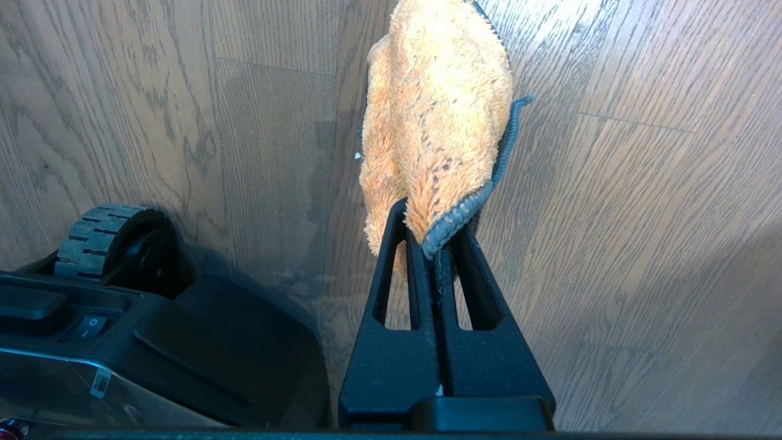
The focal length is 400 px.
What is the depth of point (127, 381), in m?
0.321
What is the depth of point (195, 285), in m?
0.532
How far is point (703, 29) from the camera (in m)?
0.397
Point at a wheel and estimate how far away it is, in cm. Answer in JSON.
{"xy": [112, 225], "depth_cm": 45.5}
